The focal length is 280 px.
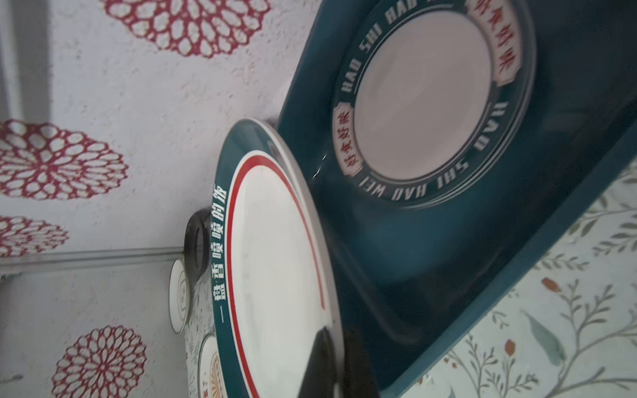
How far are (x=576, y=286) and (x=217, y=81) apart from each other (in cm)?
43.6

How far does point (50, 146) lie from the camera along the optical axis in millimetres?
436

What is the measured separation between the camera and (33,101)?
1.202 feet

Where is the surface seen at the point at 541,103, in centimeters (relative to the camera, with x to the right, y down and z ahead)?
(15.0, -6.1, 17.4)

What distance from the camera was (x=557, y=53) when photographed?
0.17 m

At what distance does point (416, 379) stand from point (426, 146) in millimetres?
155

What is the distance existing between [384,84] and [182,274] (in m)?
0.75

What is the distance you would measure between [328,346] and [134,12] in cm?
36.9

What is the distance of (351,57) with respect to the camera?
11.08 inches

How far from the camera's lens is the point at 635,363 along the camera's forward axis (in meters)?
0.14

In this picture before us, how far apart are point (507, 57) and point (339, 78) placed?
0.16 m

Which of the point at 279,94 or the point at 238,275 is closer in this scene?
the point at 238,275

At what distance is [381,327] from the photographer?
257 mm

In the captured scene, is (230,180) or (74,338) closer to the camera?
(230,180)

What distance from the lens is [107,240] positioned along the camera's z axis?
0.74 meters

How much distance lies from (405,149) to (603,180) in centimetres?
14.5

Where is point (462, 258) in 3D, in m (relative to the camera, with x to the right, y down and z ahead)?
(0.113, 0.044, 0.212)

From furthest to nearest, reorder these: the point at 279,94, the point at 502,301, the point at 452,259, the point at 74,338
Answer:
the point at 74,338
the point at 279,94
the point at 452,259
the point at 502,301

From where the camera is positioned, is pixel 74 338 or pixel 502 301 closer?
pixel 502 301

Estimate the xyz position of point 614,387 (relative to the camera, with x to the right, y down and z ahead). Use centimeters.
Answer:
(16.7, 9.9, 14.8)

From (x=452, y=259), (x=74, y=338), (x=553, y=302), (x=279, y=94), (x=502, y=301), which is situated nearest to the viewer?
(x=553, y=302)

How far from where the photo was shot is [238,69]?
0.39 meters

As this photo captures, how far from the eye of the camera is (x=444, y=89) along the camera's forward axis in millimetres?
213
